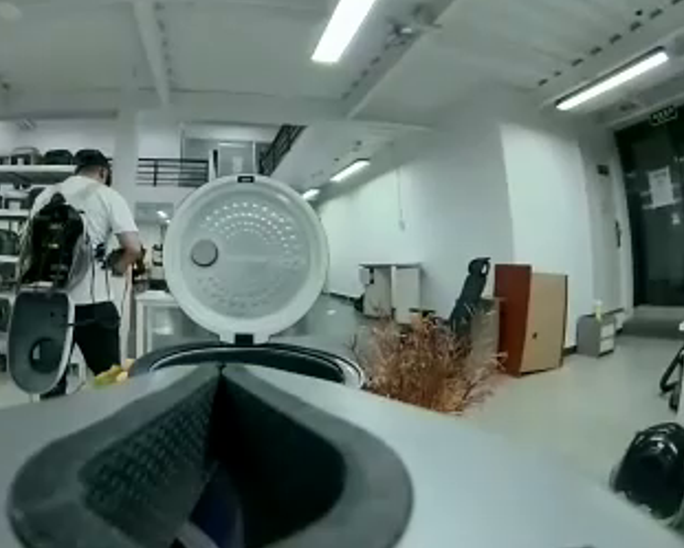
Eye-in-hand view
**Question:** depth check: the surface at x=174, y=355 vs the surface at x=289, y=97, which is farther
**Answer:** The more distant is the surface at x=289, y=97.

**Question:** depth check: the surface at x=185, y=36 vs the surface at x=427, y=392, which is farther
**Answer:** The more distant is the surface at x=185, y=36.

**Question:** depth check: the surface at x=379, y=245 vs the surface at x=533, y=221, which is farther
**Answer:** The more distant is the surface at x=379, y=245.

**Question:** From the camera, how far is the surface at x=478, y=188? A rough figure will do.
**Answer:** Its depth is about 3.5 meters.

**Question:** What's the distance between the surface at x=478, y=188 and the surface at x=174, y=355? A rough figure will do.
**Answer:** Around 3.7 meters.

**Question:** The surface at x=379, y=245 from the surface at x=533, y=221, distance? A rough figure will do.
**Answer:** I'd say 2.3 meters.

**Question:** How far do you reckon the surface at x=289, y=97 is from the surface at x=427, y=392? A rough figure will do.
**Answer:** It's about 3.5 meters.

